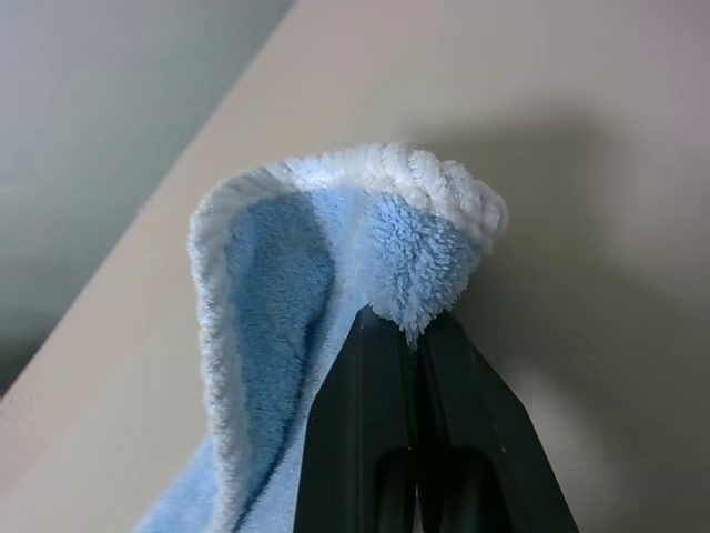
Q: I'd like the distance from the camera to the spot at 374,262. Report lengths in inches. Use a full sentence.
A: From the viewpoint of this photo, the spot at 374,262 is 3.1 in away.
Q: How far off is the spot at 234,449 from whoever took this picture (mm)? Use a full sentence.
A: Along the camera's viewing axis, the spot at 234,449 is 104 mm out.
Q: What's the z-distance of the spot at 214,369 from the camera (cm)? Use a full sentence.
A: Relative to the camera, the spot at 214,369 sits at a depth of 9.9 cm.
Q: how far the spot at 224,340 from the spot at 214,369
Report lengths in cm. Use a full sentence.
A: Going straight from the spot at 224,340 to the spot at 214,369 covers 0.7 cm.
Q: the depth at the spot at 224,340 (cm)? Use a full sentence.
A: The distance from the camera to the spot at 224,340 is 10.0 cm.
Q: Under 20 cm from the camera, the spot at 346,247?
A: yep
